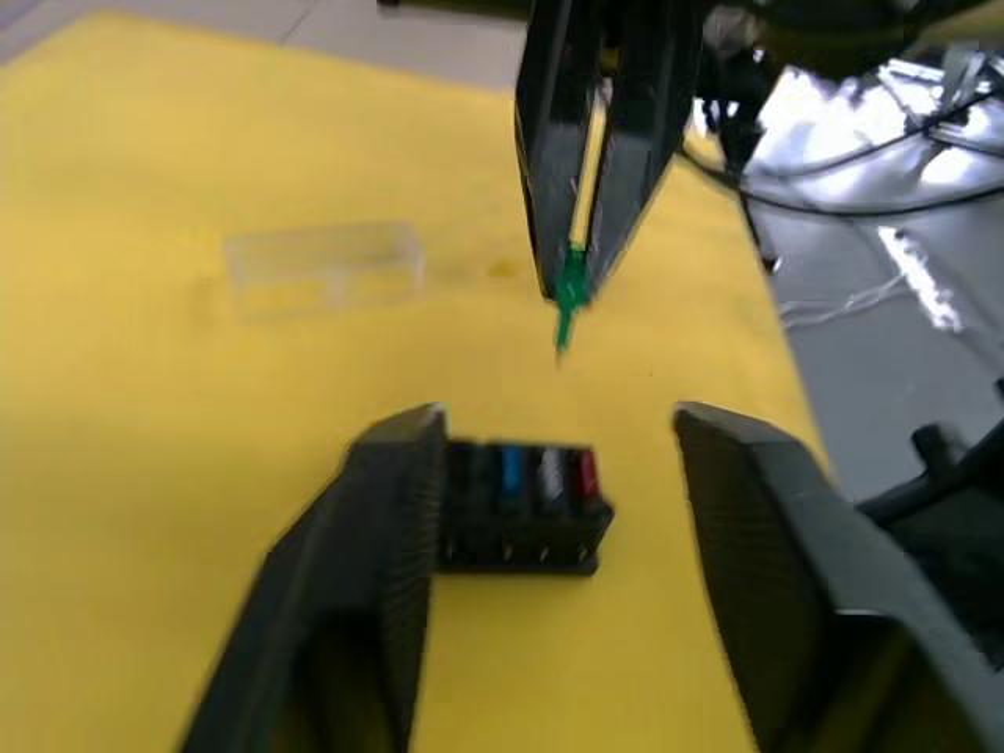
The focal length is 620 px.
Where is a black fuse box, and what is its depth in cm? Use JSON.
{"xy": [524, 505], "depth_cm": 21.4}
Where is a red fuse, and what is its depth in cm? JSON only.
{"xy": [587, 463], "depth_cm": 22.5}
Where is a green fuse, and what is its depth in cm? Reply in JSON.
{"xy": [573, 281], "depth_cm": 10.2}
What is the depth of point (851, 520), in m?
0.063
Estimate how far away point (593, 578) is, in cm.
23.2
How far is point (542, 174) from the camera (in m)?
0.106
